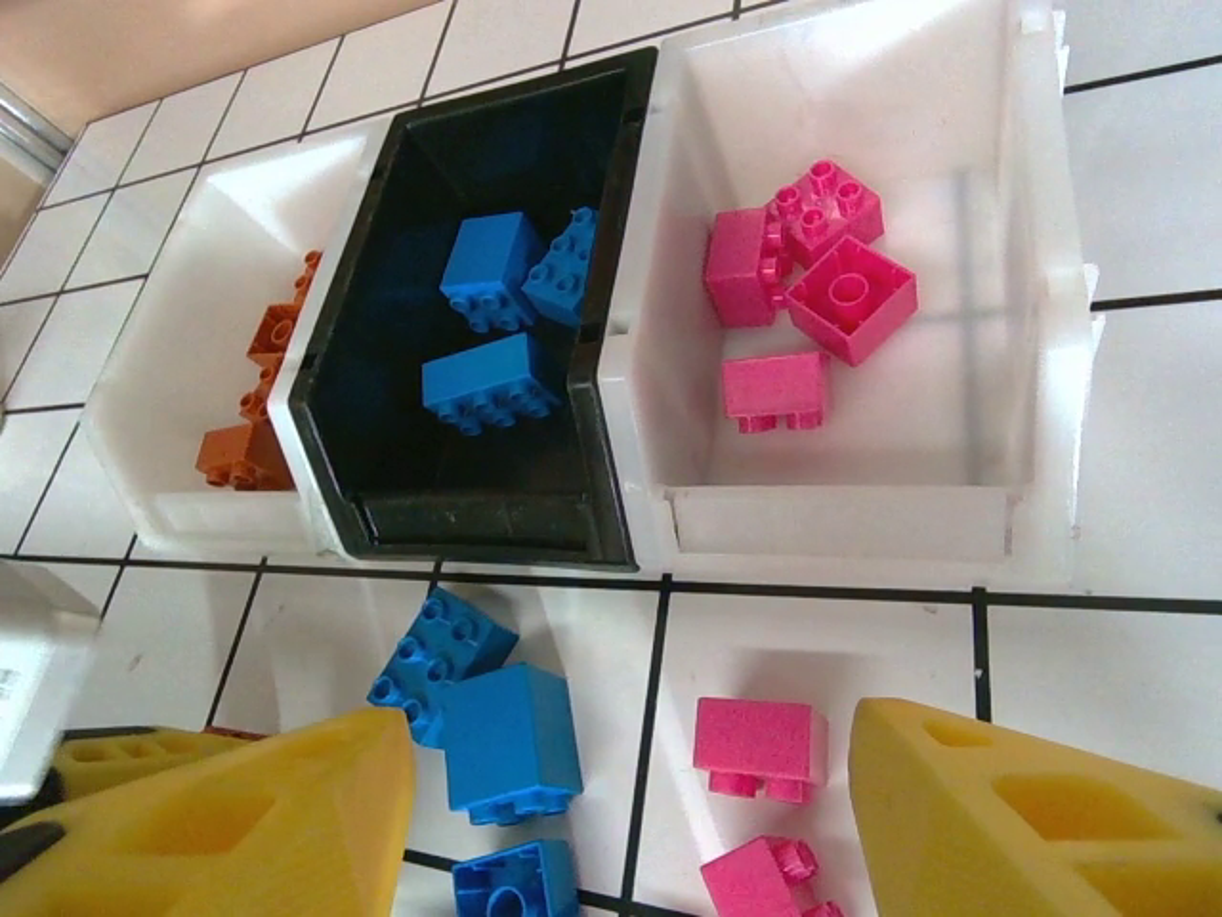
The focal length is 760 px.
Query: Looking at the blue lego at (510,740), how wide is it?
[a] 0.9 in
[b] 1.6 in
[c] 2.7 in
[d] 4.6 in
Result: b
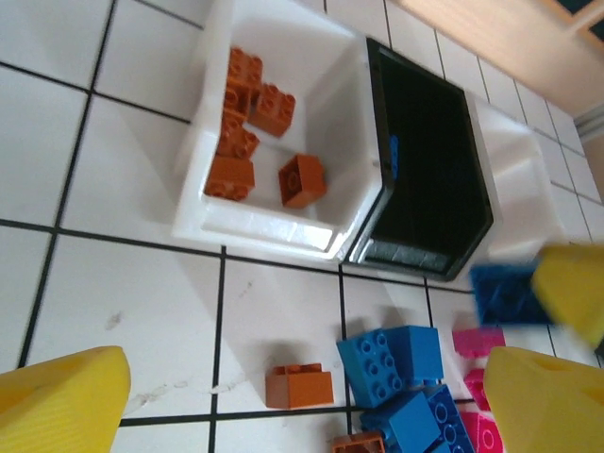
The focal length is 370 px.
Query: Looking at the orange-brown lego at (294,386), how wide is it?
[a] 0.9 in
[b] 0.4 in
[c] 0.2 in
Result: a
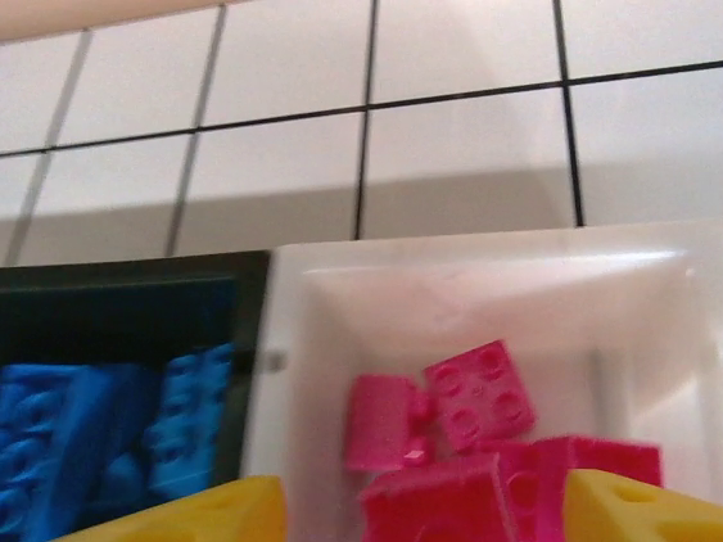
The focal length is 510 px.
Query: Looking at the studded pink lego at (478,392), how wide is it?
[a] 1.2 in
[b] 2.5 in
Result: a
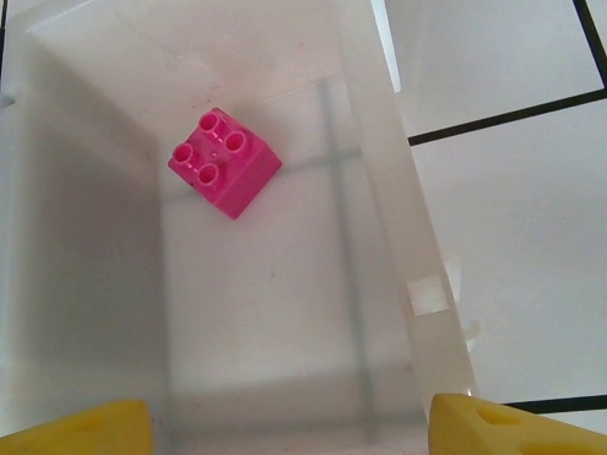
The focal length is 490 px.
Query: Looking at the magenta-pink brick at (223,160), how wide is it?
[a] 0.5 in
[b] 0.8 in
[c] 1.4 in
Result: c
